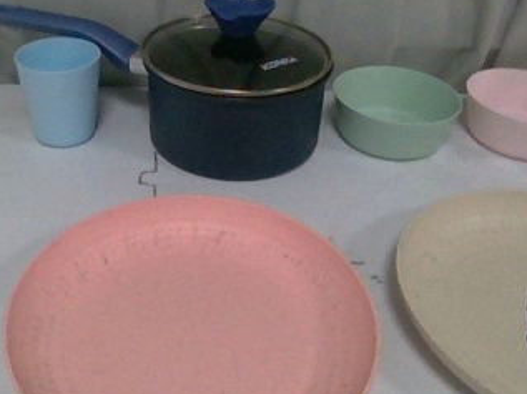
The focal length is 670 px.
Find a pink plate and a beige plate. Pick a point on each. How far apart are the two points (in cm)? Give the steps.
Pink plate: pixel (193, 329), depth ≈ 43.0 cm
Beige plate: pixel (492, 283), depth ≈ 46.0 cm
Offset across the image ≈ 21.0 cm
Depth offset = 46.0 − 43.0 = 3.0 cm
Total distance = √(offset across the image² + depth offset²) = √(21.0² + 3.0²) = 21.2 cm
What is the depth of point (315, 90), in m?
0.55
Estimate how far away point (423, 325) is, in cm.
40.0
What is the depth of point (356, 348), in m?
0.40
